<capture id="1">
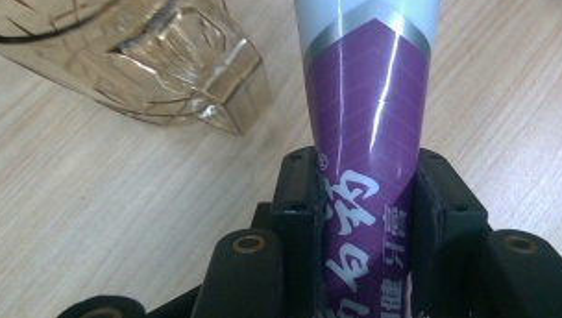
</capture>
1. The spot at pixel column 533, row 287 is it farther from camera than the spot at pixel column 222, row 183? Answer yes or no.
No.
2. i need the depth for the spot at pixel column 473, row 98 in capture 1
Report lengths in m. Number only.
0.191
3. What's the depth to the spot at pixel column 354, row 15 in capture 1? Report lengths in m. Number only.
0.072
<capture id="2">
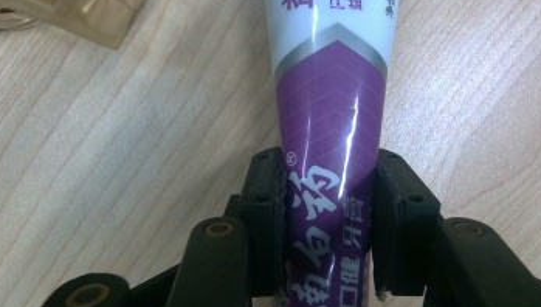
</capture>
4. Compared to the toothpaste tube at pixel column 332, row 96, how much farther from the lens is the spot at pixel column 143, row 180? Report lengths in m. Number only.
0.038
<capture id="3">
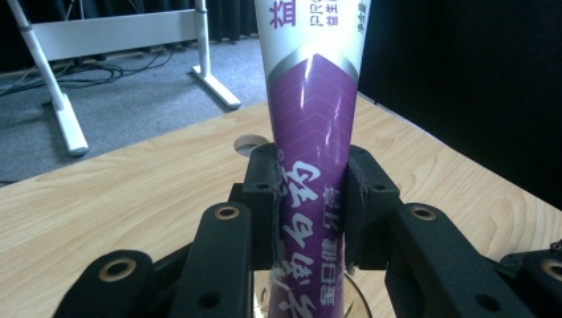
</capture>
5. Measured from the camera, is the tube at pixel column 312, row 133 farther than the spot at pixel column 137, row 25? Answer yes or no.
No.
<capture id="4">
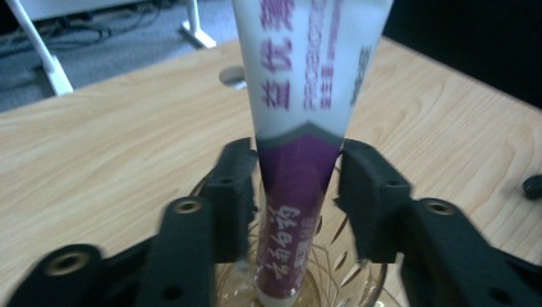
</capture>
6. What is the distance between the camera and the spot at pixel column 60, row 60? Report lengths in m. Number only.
1.437
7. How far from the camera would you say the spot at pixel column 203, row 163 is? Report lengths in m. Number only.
0.251
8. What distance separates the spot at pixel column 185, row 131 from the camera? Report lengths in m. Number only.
0.277
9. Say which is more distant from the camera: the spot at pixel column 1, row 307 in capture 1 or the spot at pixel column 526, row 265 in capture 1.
spot at pixel column 1, row 307 in capture 1
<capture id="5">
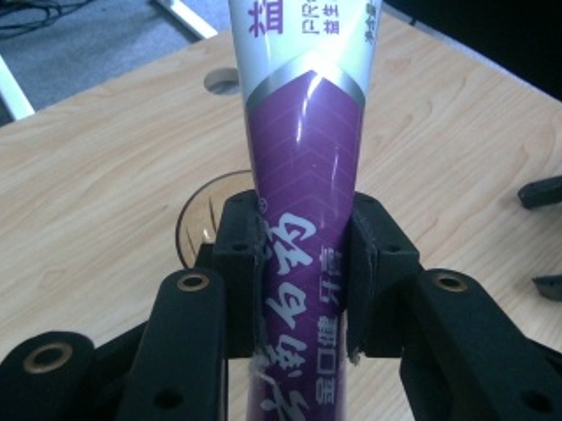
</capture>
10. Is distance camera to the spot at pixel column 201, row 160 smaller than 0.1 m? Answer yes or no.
No.
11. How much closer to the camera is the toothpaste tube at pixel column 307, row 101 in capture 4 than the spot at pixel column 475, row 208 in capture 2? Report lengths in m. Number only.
0.032
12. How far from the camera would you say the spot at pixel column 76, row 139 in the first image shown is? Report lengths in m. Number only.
0.214
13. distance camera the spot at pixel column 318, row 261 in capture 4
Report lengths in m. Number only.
0.195
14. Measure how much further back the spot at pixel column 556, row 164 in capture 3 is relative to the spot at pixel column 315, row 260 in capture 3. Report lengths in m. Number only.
0.778
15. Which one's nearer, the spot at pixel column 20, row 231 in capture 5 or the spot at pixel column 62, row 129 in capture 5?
spot at pixel column 20, row 231 in capture 5
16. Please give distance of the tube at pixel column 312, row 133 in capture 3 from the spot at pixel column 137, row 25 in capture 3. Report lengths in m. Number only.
1.686
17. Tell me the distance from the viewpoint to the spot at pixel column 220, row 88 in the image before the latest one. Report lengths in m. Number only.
0.327
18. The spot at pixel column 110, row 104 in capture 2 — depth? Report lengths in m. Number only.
0.112
